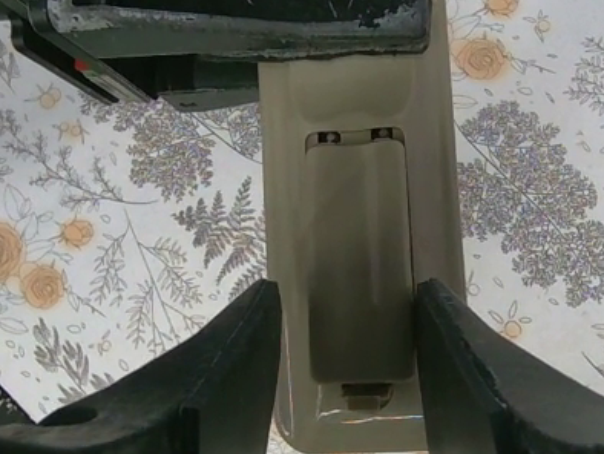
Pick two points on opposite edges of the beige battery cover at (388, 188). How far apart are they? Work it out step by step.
Actual size: about 4.6 cm
Opposite edges: (266, 195), (455, 185)
Apparent size = sqrt((455 - 266)^2 + (195 - 185)^2) = 189 px
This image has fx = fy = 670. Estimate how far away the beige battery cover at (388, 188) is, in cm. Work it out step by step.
Depth = focal length * actual size / apparent size = 670 * 4.6 / 189 = 16.3 cm
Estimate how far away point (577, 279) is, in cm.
38.2
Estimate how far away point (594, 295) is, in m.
0.380
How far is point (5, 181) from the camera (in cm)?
42.9
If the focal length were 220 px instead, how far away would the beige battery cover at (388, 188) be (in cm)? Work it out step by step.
Depth = focal length * actual size / apparent size = 220 * 4.6 / 189 = 5.4 cm
